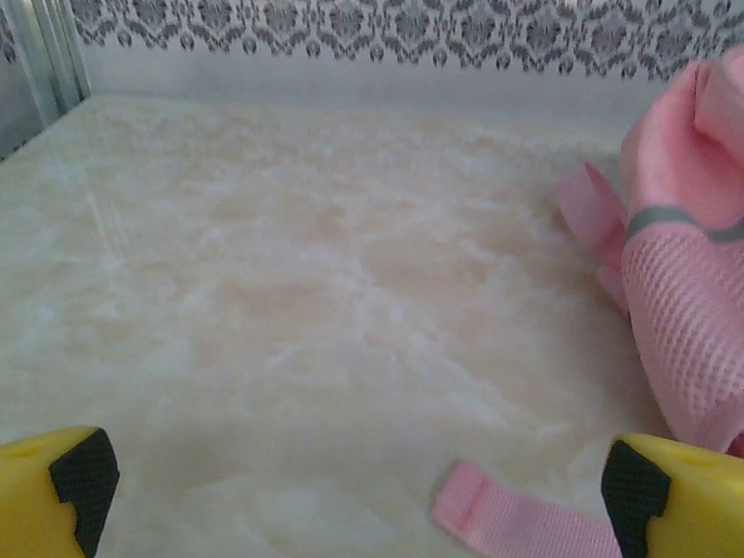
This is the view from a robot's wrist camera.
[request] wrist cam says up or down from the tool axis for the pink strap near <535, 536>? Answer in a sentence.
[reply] Move down in the image.
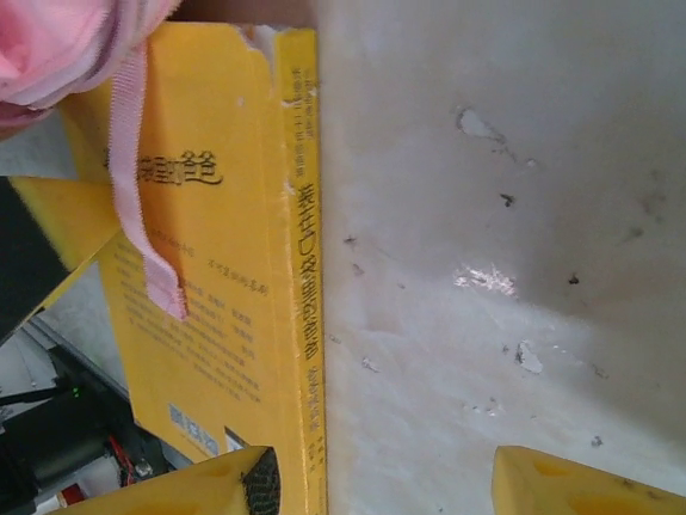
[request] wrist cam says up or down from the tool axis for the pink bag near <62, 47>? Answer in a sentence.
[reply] Move up in the image.
